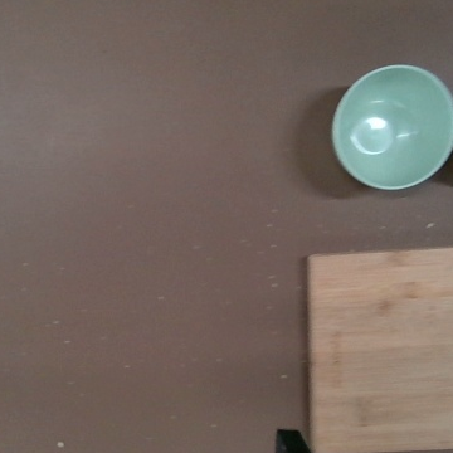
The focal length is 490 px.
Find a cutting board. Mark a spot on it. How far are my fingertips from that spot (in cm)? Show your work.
Where the fingertips would meet: pixel (137, 441), depth: about 16.4 cm
Cutting board: pixel (413, 344), depth: about 54.9 cm
Forward = object depth - fingertip depth = 54.9 - 16.4 = 38.5 cm
Right of the fingertips: about 28.7 cm
Down from the fingertips: about 3.1 cm
Straight-line distance = sqrt(forward^2 + right^2 + down^2) = sqrt(38.5^2 + 28.7^2 + 3.1^2) = 48.1 cm
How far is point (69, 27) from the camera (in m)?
0.53
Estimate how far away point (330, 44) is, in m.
0.52
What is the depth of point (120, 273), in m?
0.56
